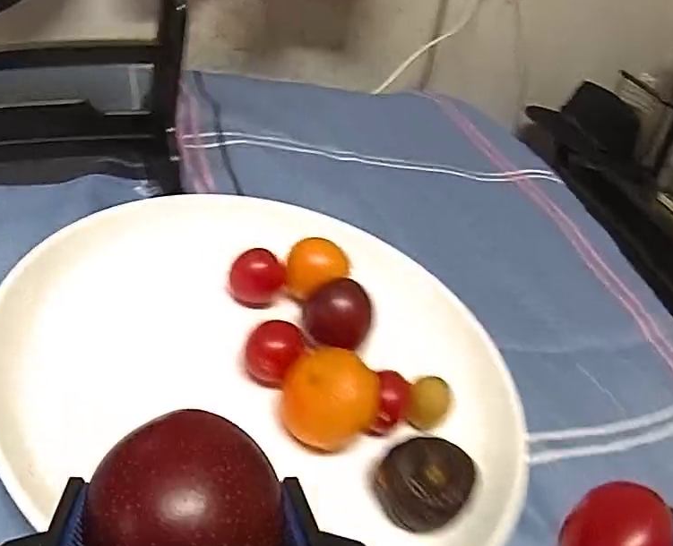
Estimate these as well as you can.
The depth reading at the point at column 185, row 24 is 0.319 m.
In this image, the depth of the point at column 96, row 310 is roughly 0.252 m.
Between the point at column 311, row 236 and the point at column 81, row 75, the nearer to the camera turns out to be the point at column 311, row 236.
